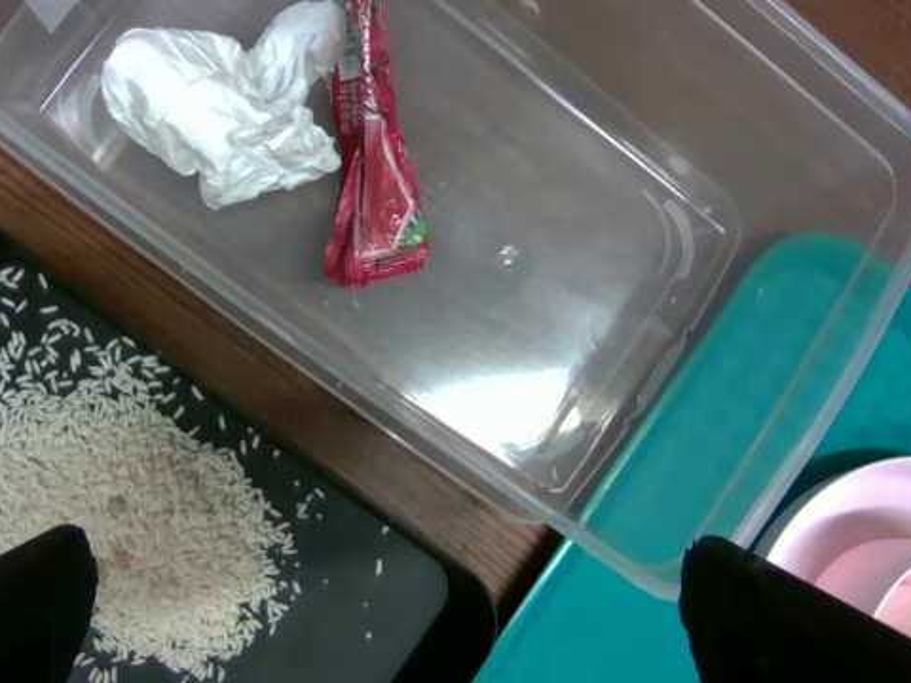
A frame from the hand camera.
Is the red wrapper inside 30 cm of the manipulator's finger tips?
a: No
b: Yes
b: Yes

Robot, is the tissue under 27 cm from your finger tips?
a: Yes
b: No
a: Yes

